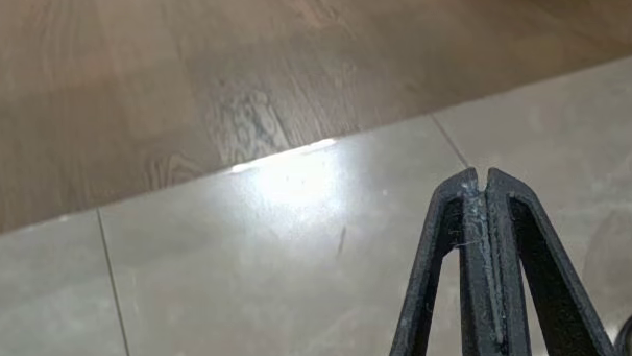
In this photo, does the spot at pixel (177,165) lie less than 0.6 m from the point the shot was taken from?
Answer: no
In this photo, does the spot at pixel (474,109) lie less than 0.9 m from the point the shot was taken from?
Answer: no
In this photo, does the spot at pixel (119,148) lie less than 0.61 m from the point the shot was taken from?
Answer: no
In this photo, does the spot at pixel (233,232) lie less than 0.5 m from the point the shot was taken from?
Answer: no
In this photo, does the spot at pixel (271,98) lie less than 0.6 m from the point the shot was taken from?
Answer: no
